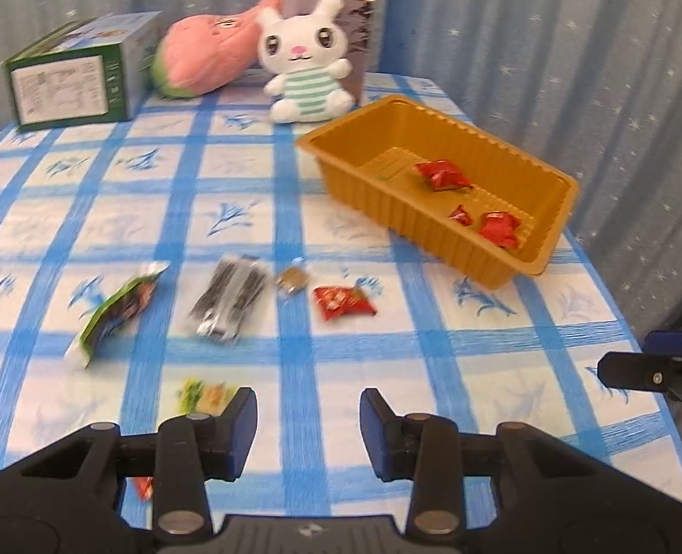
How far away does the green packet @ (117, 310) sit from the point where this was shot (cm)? 31cm
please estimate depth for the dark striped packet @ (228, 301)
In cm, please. 34cm
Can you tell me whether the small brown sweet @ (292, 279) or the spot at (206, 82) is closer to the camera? the small brown sweet @ (292, 279)
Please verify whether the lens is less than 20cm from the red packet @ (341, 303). no
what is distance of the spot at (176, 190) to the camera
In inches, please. 18in
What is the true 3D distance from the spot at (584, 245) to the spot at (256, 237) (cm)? 103cm
